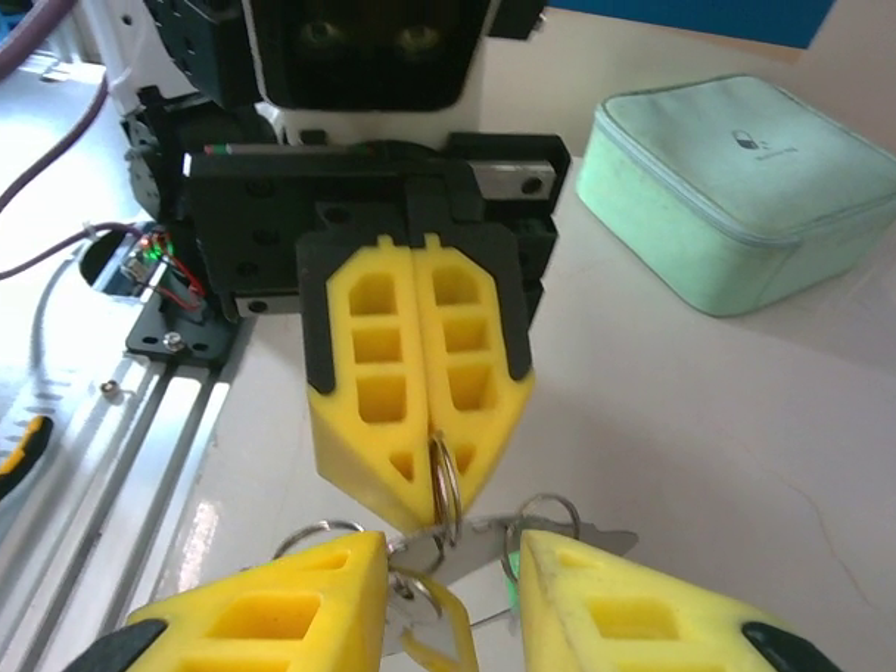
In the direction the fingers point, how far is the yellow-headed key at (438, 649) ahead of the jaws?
Approx. 1.2 centimetres
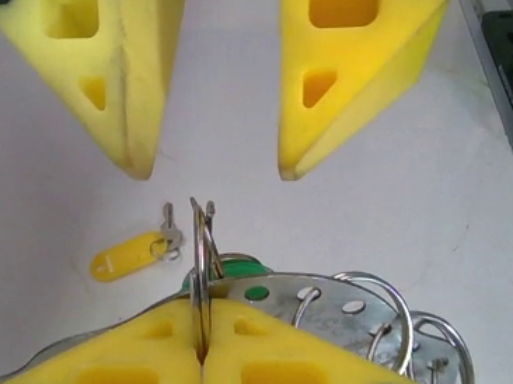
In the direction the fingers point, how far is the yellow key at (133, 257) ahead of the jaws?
Approx. 19.1 centimetres
